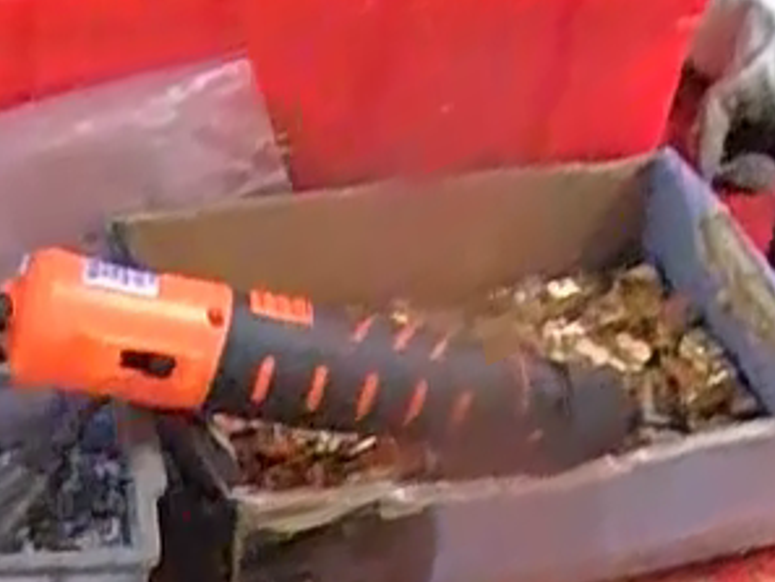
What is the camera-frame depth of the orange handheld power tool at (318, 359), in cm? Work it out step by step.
Edges: (8, 307), (628, 438)
Real size across the line of sight ≈ 21.1 cm
Size in pixels = √((628 - 8)² + (438 - 307)²) = 634 px
Focal length ≈ 1500 px
Depth = focal length · real size / size in pixels = 1500 · 21.1 / 634 = 49.9 cm
